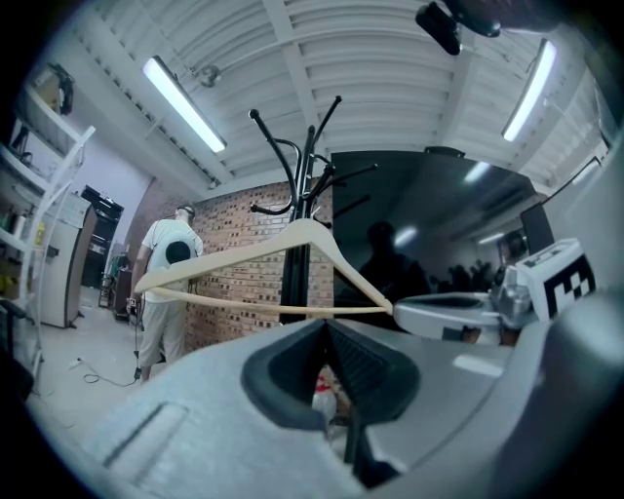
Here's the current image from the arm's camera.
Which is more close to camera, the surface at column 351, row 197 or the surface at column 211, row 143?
surface at column 351, row 197
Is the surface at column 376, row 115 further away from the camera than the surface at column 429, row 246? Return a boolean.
true
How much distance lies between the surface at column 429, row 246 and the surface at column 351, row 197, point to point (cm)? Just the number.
26.2
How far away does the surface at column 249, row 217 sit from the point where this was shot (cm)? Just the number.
149.1
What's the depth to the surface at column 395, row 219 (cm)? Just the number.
37.8
